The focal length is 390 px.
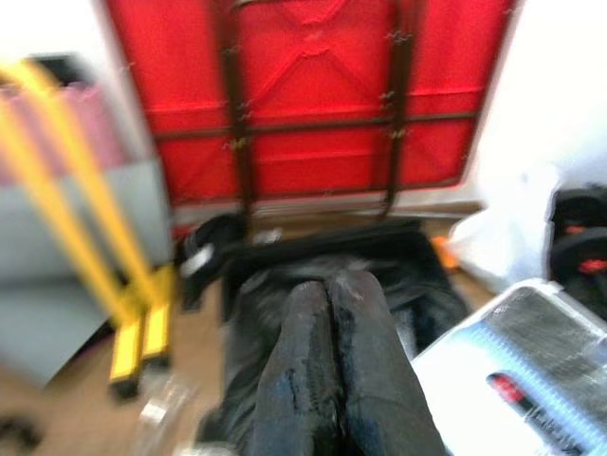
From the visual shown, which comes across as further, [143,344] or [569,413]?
[143,344]

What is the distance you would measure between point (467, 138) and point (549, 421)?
0.754 meters

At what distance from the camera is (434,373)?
0.532 meters

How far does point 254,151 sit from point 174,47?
30.6 cm

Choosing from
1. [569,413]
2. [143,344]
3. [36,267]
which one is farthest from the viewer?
[143,344]

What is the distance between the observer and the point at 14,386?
0.951 meters

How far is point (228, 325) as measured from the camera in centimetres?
75.2

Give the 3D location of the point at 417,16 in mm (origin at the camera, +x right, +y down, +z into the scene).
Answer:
(226, -445, 802)

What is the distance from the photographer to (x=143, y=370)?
935 millimetres

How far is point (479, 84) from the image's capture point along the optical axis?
941 mm

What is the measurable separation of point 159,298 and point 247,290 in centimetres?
34.1

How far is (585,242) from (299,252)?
76.2cm

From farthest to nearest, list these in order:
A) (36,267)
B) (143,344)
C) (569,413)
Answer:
(143,344), (36,267), (569,413)

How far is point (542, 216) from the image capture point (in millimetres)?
1016

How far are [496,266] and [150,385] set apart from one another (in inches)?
37.62

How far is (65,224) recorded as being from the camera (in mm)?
759

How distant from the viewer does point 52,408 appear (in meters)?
0.908

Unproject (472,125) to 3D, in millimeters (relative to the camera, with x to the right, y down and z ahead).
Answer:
(430, -272, 1015)

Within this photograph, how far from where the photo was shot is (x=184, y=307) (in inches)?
43.66

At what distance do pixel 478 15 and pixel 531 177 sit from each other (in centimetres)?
46.9

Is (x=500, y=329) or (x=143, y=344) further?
(x=143, y=344)

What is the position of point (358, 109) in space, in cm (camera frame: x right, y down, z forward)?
(11.9, -29.5, 95.5)
